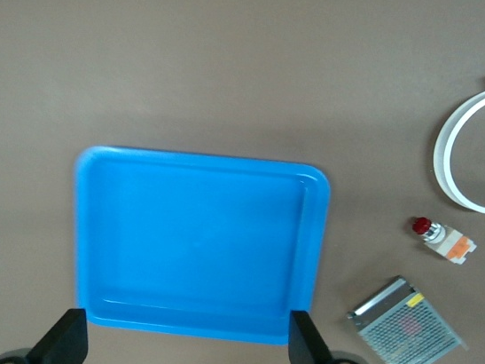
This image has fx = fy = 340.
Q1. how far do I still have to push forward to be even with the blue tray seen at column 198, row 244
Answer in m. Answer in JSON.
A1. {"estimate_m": 0.332}

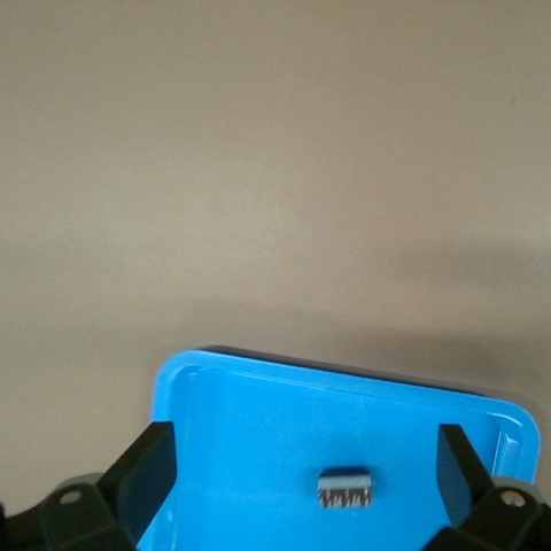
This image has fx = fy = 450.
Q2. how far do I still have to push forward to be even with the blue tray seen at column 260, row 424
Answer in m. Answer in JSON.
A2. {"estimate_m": 0.241}

